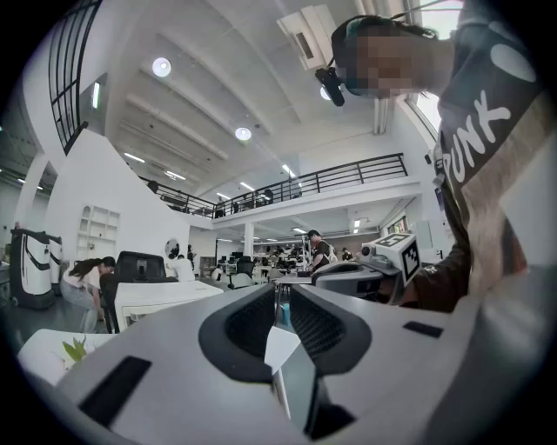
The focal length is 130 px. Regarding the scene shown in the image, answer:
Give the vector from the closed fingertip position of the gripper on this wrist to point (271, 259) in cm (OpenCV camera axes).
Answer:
(-25.6, 122.9, 414.6)

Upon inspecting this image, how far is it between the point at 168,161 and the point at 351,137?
8028 mm

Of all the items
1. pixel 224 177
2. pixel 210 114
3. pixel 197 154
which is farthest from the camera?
pixel 224 177

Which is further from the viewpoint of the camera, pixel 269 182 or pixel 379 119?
pixel 269 182

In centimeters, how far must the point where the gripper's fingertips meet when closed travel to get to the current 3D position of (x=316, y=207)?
358.2

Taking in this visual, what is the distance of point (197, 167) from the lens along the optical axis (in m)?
5.530

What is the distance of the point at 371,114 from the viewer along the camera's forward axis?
2926 mm

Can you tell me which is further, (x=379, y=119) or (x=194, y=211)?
(x=194, y=211)

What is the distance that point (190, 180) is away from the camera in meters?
6.030

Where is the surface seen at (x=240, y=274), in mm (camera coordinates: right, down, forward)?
(-806, 1112, 2563)

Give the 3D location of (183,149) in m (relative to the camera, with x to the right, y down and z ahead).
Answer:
(-4.216, -3.164, 4.575)

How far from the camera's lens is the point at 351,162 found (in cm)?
349.5

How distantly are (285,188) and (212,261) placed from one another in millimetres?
4705

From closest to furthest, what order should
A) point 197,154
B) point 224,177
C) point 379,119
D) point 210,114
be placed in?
point 379,119 → point 210,114 → point 197,154 → point 224,177

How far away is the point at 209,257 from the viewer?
5606 millimetres

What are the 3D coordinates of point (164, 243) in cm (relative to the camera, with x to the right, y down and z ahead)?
(-301.5, 59.9, 276.2)

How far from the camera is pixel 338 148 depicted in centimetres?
392.2

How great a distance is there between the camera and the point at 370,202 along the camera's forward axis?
10.001 ft

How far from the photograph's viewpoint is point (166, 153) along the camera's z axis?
4.551 metres

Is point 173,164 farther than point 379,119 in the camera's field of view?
Yes

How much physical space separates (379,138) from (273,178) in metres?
4.452

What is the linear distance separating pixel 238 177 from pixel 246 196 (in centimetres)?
140.6

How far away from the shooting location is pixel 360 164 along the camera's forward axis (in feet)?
10.736

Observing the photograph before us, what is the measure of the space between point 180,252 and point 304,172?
4.578m

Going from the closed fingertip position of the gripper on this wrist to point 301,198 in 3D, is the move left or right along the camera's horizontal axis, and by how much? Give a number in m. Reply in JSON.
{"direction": "right", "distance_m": 0.623}

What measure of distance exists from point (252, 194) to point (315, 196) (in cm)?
258.8

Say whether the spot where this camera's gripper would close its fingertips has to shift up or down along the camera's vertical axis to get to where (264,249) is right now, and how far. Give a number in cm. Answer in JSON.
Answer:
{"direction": "down", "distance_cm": 97.6}
